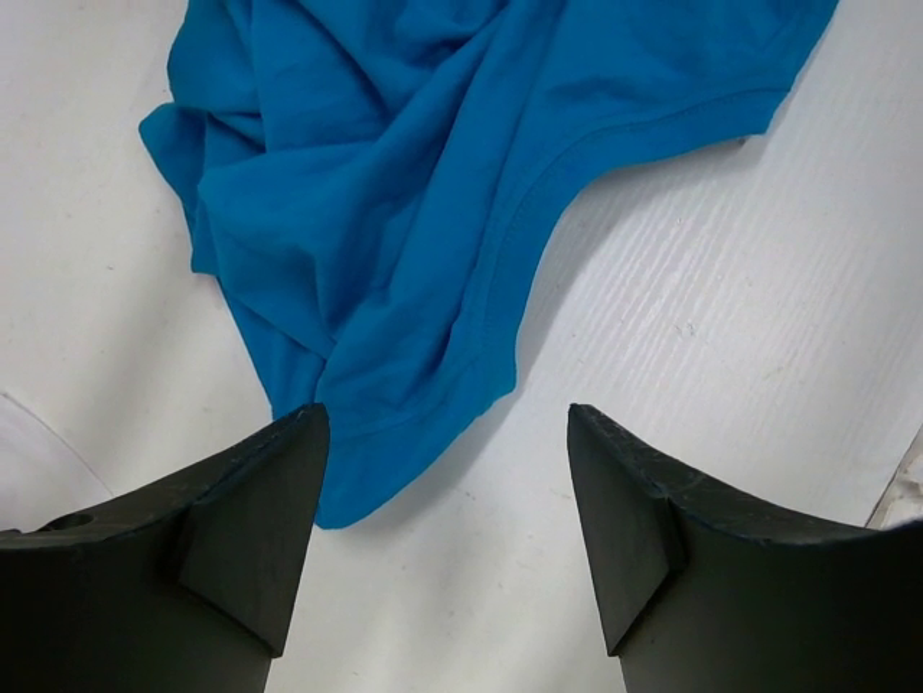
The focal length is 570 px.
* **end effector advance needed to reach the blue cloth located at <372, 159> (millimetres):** 111
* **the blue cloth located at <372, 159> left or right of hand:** left
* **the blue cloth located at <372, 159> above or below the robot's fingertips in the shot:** above
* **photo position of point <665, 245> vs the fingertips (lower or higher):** higher
